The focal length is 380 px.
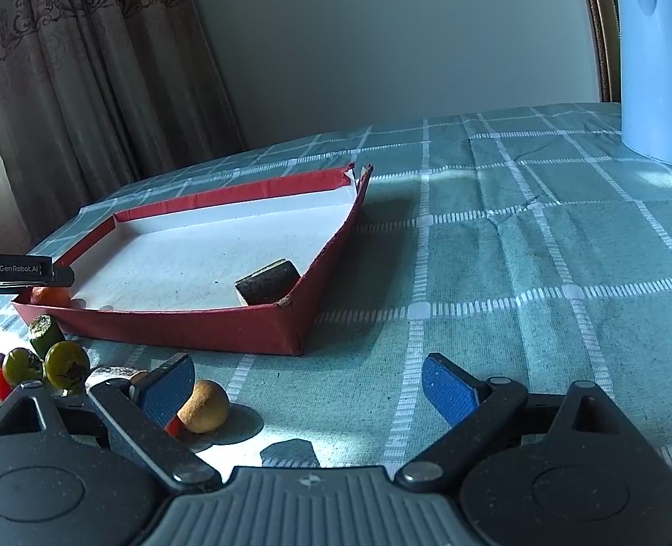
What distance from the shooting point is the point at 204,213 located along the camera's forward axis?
394 millimetres

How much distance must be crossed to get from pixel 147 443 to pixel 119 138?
117.1cm

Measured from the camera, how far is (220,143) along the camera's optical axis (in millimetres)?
1331

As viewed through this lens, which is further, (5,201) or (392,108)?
(392,108)

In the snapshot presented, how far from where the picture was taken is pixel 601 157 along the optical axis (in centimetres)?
32.5

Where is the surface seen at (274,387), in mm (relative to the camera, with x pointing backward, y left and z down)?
(-190, 31, 58)

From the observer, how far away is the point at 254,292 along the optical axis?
0.21 m

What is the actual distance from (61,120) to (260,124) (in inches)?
28.22

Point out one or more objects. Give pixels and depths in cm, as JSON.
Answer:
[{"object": "desk", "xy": [547, 250], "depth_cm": 22.1}]

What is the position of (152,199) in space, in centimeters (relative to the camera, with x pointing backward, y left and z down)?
(-57.2, 29.4, -11.9)

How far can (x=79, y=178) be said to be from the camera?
0.89 metres

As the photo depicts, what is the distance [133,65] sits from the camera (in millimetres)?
926

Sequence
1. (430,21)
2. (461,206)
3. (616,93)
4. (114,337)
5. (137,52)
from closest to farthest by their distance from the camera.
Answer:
(114,337), (461,206), (616,93), (430,21), (137,52)

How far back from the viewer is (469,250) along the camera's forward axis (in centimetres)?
24.9

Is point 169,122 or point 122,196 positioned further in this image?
point 169,122

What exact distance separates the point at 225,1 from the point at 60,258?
1179 mm

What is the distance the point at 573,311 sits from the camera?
0.17 m

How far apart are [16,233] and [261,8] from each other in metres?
1.02
